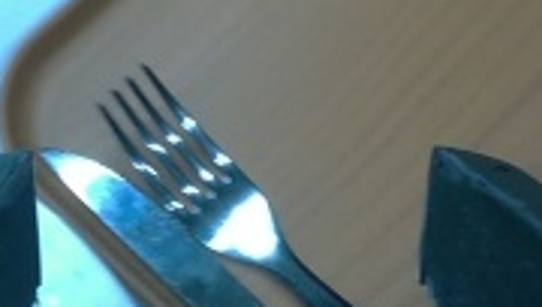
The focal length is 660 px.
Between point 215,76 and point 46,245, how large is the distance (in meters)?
0.081

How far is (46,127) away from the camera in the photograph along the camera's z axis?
19.1 centimetres

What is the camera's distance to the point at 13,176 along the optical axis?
0.286ft

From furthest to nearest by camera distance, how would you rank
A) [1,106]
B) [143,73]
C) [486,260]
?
[143,73]
[1,106]
[486,260]

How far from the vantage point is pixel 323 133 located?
0.208 m

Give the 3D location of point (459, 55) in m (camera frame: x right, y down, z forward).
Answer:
(0.061, -0.032, 0.226)

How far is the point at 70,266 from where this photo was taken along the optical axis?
0.152m

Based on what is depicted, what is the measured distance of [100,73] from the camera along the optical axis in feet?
0.656

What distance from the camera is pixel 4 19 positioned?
20.4 centimetres

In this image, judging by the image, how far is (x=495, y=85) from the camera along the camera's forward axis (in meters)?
0.225

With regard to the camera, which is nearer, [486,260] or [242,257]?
[486,260]

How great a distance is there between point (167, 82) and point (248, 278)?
65mm

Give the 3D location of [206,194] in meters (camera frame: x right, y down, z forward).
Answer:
(-0.020, 0.012, 0.194)

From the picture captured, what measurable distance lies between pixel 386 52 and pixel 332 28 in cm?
1.9

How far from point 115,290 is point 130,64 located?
0.080 meters

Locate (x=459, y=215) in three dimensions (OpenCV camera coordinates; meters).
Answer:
(0.026, 0.009, 0.098)

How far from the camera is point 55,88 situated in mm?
195

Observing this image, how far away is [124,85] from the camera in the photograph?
200mm

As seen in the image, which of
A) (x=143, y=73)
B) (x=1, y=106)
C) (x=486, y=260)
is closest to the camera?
(x=486, y=260)

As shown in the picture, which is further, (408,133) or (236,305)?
(408,133)

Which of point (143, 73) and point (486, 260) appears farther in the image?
point (143, 73)

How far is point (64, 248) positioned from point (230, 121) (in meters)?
0.071

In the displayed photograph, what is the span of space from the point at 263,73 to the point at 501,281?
0.438ft
